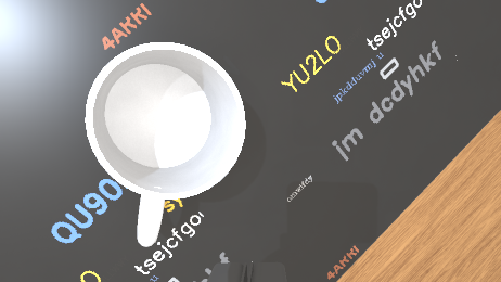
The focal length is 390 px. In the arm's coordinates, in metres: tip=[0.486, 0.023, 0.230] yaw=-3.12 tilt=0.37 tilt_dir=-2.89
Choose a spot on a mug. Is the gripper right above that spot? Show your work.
Mug: pixel (164, 126)
Going straight down, the gripper lands at: (178, 168)
Gap right in the image ≈ -0.007 m
Gap up in the image ≈ 0.030 m
Image right, in the arm's axes = (cos(yaw), sin(yaw)) = (cos(-3.12), sin(-3.12)) = (-1.000, -0.022)
Image up, in the arm's axes = (-sin(yaw), cos(yaw)) = (0.022, -1.000)
Move = gap right × image right + gap up × image up = -0.007 × (-1.000, -0.022) + 0.030 × (0.022, -1.000) = (0.008, -0.030) m
Target = tip + move = (0.486, 0.023) + (0.008, -0.030) = (0.494, -0.007) m
Length of the move = √(0.008² + (-0.030)²) = 0.031 m
Lined up (within 0.02 m)? 0.031 ≥ 0.02, so no
